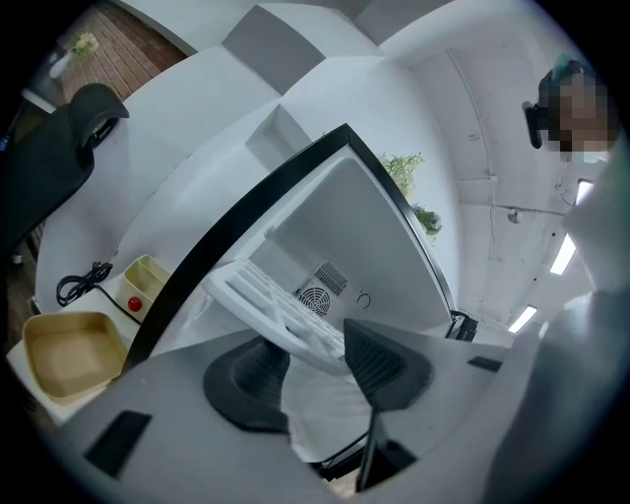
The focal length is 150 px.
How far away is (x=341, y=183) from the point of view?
163 mm

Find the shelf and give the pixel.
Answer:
(280, 307)

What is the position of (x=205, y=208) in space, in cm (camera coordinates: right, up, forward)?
(-39.8, 15.2, 45.5)

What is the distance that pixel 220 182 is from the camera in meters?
0.469

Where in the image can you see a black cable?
(79,286)

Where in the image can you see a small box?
(144, 280)

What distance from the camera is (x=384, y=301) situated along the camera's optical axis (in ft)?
1.199

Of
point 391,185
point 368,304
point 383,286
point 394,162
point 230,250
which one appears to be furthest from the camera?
point 368,304

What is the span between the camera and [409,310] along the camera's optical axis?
29.3 centimetres

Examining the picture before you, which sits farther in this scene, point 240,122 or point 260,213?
point 240,122

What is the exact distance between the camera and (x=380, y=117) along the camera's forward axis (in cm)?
61.6

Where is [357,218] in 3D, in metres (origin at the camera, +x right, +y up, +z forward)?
(0.057, 0.044, 0.195)

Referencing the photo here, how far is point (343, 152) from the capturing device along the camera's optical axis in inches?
5.01

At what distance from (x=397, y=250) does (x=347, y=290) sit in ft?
0.672

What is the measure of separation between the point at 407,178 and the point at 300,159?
167 millimetres

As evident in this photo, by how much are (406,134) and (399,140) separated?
127mm

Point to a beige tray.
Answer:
(70, 349)

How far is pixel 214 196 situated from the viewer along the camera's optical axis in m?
0.465

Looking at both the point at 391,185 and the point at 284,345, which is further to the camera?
the point at 391,185

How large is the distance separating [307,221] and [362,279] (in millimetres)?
196

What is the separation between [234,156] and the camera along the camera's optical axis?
47.7 cm
